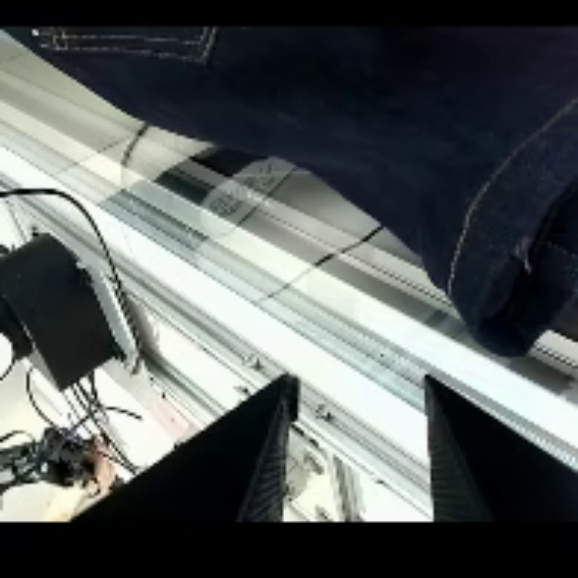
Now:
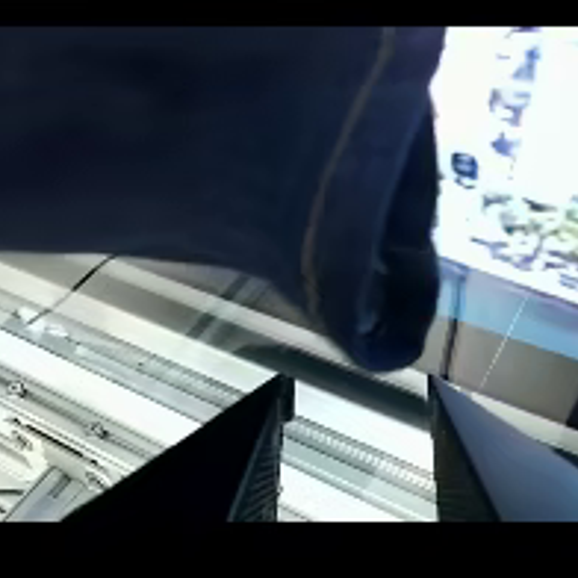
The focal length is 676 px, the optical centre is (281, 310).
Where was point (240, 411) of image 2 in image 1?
on the gripper
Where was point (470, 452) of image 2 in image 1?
on the gripper
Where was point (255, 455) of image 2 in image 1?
on the gripper
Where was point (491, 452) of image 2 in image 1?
on the gripper
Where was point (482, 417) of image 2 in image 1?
on the gripper
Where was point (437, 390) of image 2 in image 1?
on the gripper
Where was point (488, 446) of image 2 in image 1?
on the gripper
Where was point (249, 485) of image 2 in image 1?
on the gripper
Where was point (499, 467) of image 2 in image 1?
on the gripper
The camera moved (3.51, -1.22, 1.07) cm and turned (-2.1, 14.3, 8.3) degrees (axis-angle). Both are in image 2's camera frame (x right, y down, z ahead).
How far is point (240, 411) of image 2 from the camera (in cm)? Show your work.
Same point in image 1: it moves with the camera, so can't triangulate
Estimated depth ~ 14.0 cm
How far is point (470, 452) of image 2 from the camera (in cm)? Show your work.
Same point in image 1: it moves with the camera, so can't triangulate
Estimated depth ~ 12.4 cm
